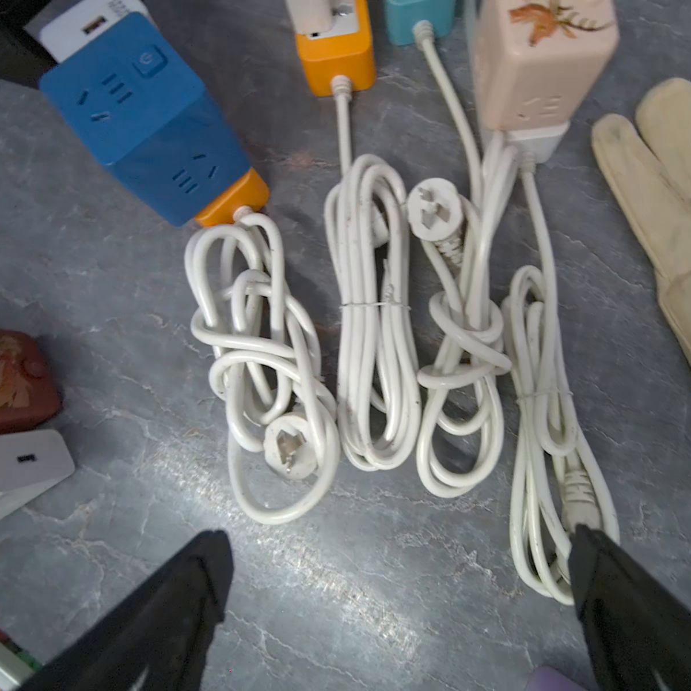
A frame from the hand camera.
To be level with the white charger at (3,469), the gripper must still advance 0.09 metres.
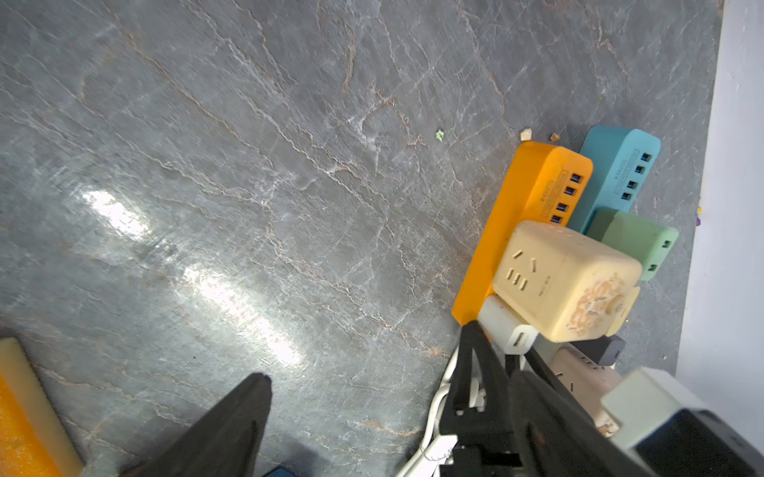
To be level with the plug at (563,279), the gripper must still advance 0.07 metres.
